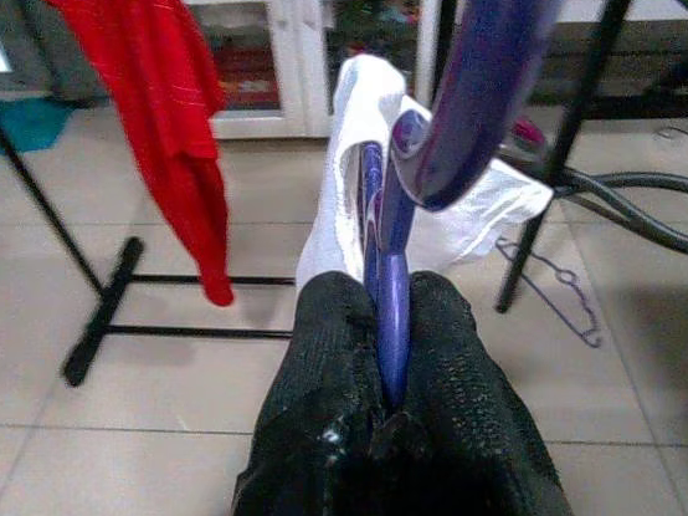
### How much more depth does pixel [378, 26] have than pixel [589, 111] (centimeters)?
by 47.9 cm

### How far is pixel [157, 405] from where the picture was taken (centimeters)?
Estimated at 86.8 cm.

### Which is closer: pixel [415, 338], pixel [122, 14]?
Closer: pixel [415, 338]

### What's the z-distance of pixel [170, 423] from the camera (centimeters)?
Its depth is about 84.8 cm.

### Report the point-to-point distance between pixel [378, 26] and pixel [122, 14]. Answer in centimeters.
Close to 74.1 cm.

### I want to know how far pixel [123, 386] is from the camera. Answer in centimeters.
89.5 cm from the camera.

